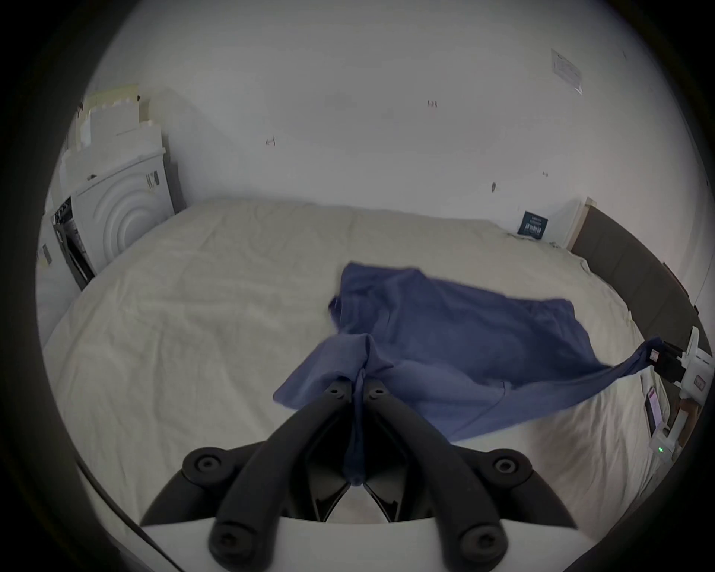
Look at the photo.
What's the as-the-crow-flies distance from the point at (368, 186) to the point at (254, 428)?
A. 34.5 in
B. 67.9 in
A.
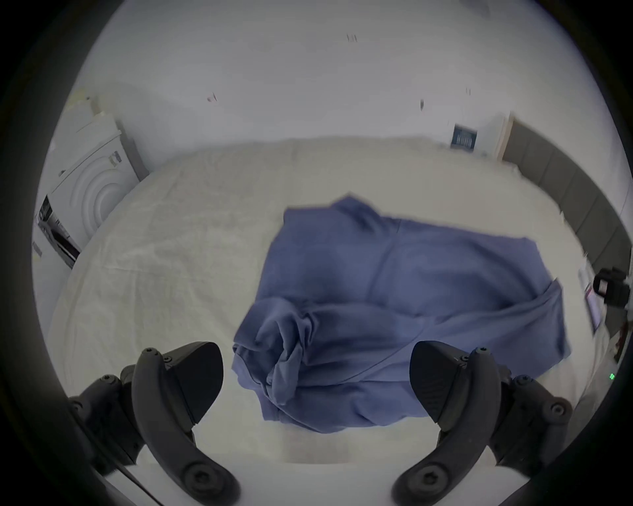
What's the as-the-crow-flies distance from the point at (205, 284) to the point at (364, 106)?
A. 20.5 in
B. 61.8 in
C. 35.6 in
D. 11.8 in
C.
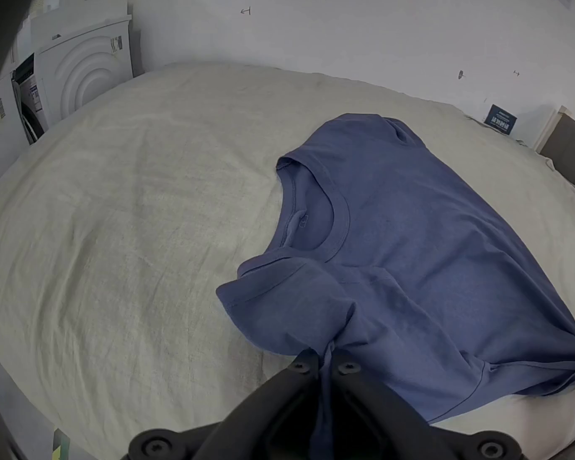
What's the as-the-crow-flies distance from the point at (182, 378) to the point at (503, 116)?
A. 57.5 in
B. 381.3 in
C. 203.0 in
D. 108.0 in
A.
